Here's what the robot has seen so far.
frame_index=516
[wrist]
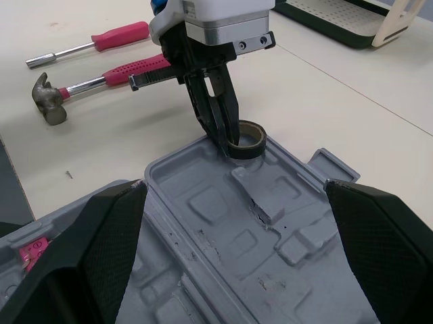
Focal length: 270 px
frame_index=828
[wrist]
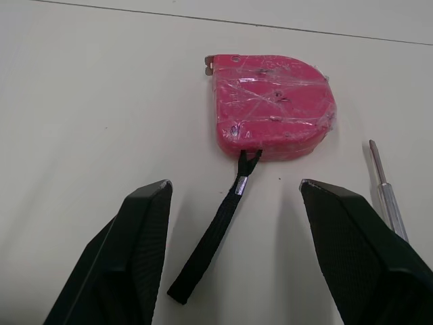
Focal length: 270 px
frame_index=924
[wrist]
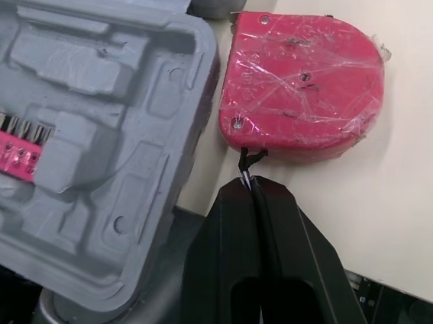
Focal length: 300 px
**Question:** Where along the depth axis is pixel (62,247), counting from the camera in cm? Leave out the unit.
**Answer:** 13

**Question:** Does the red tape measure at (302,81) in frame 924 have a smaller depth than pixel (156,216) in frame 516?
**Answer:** Yes.

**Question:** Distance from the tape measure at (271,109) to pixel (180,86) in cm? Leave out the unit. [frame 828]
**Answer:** 6

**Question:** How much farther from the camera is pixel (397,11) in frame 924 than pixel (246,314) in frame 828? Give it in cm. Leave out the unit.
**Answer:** 2

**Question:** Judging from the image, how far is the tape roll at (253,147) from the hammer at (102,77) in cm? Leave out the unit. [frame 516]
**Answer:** 20

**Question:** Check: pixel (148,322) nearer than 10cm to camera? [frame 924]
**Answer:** No.

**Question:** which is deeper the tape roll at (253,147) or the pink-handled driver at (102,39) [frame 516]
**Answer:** pink-handled driver

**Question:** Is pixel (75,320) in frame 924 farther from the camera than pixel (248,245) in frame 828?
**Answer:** Yes.

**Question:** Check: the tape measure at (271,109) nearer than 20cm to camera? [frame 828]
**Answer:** Yes.

